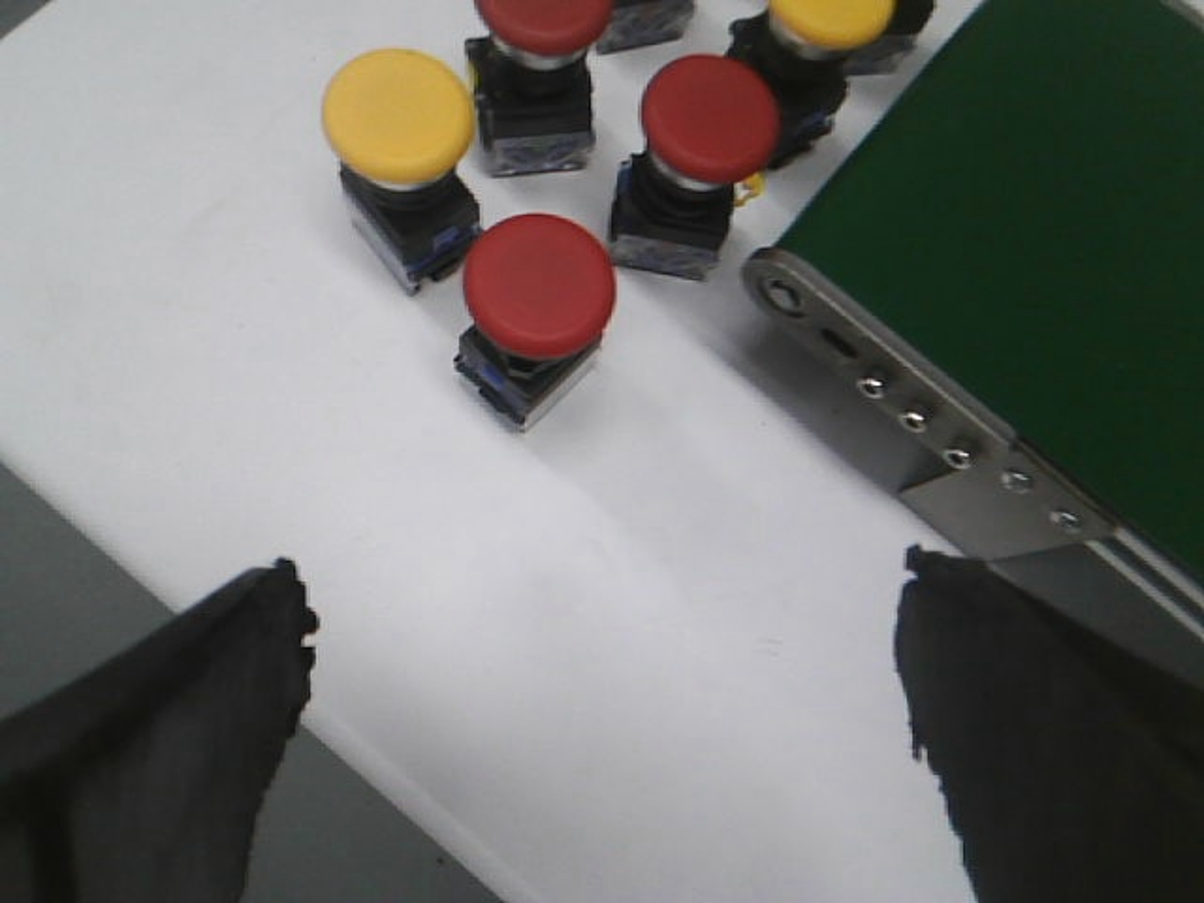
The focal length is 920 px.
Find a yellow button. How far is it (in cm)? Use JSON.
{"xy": [396, 104], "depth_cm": 23.3}
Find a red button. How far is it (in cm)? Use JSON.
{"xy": [537, 271], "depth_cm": 22.5}
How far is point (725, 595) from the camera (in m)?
0.285
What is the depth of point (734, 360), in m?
0.307
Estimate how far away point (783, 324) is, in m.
0.260
